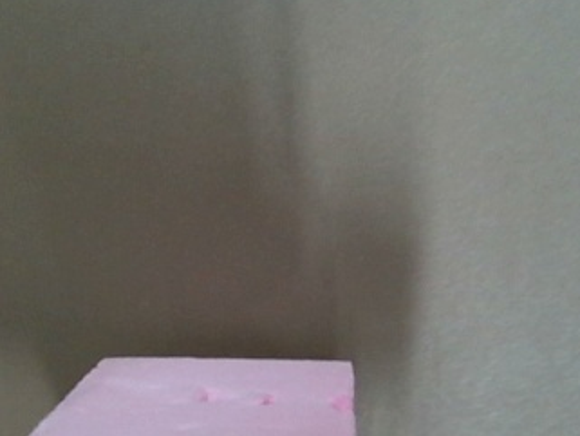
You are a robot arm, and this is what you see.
<question>Can you tell me whether point (299,230) or point (277,415) is closer to the camera?</question>
<answer>point (277,415)</answer>
<question>Can you tell me whether point (423,275) or point (351,397) is closer to the camera?</question>
<answer>point (351,397)</answer>
<question>How far is point (470,406) from where the picture was taken? (in inches)</question>
<answer>6.9 inches</answer>
<question>Distance of point (33,127) from camera < 3 inches?</question>
<answer>no</answer>
<question>how far between point (544,431) and point (423,275)
(in inches)</question>
<answer>2.0 inches</answer>
